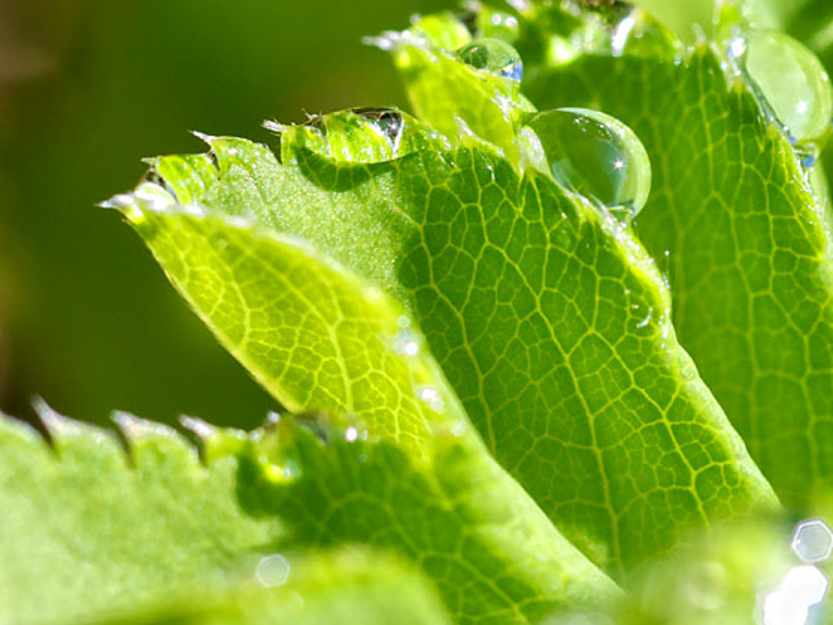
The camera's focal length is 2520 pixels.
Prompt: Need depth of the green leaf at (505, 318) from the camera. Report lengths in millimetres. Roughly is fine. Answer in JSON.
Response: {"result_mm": 55}

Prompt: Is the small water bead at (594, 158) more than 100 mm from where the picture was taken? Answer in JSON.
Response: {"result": false}

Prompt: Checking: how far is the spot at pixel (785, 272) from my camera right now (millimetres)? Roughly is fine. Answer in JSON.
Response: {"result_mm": 58}

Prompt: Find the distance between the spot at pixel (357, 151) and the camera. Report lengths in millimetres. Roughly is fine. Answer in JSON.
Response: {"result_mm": 54}

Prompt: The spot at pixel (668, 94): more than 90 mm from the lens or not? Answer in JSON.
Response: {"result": false}

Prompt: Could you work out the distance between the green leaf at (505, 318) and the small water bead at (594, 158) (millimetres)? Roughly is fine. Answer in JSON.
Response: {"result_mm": 5}

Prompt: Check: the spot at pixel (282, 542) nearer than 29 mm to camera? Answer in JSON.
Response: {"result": false}

